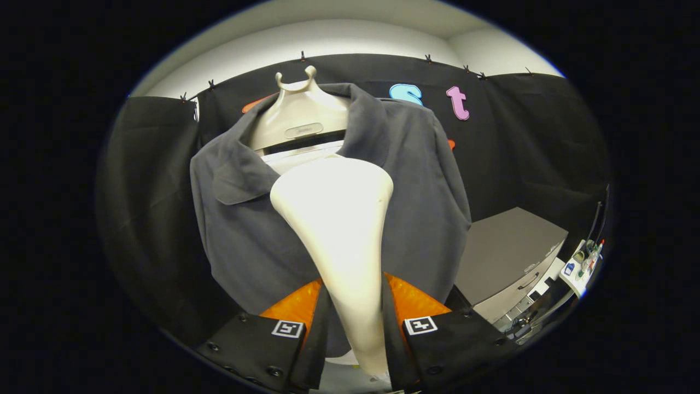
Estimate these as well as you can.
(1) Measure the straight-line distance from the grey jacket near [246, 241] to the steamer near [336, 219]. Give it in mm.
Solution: 194mm.
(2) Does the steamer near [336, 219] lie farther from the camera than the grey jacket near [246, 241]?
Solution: No.
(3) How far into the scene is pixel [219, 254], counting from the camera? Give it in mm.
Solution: 222mm.
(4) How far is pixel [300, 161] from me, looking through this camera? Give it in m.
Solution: 0.217m.
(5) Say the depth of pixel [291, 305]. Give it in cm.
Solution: 9.0cm.
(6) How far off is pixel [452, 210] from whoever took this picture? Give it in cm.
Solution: 26.7cm.
